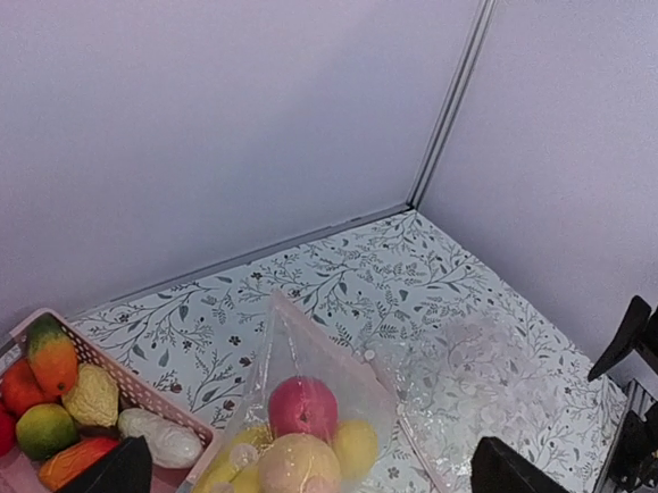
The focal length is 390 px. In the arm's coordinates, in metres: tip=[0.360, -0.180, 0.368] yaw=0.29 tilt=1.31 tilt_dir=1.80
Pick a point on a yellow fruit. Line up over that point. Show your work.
Yellow fruit: at (355, 445)
Spot straight below the gripper: below the picture
Offset right in the picture ~ 0.109 m
Offset up in the picture ~ 0.125 m
Picture right, in the arm's axes = (cos(yaw), sin(yaw)) = (cos(0.29), sin(0.29)) = (0.958, 0.286)
Picture up, in the arm's axes = (-sin(yaw), cos(yaw)) = (-0.286, 0.958)
Move = offset right * picture right + offset up * picture up = 0.109 * (0.958, 0.286) + 0.125 * (-0.286, 0.958) = (0.069, 0.151) m
Goal = tip + move = (0.360, -0.180) + (0.069, 0.151) = (0.429, -0.029) m
Distance to move = sqrt(0.069**2 + 0.151**2) = 0.166 m
Already lined up (within 0.02 m)? 0.166 >= 0.02, so no
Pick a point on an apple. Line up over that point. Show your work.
Apple: at (302, 403)
Spot straight below the gripper: below the picture
Offset right in the picture ~ 0.049 m
Offset up in the picture ~ 0.160 m
Picture right, in the arm's axes = (cos(yaw), sin(yaw)) = (cos(0.29), sin(0.29)) = (0.958, 0.286)
Picture up, in the arm's axes = (-sin(yaw), cos(yaw)) = (-0.286, 0.958)
Move = offset right * picture right + offset up * picture up = 0.049 * (0.958, 0.286) + 0.160 * (-0.286, 0.958) = (0.001, 0.167) m
Goal = tip + move = (0.360, -0.180) + (0.001, 0.167) = (0.361, -0.013) m
Distance to move = sqrt(0.001**2 + 0.167**2) = 0.167 m
Already lined up (within 0.02 m)? 0.167 >= 0.02, so no
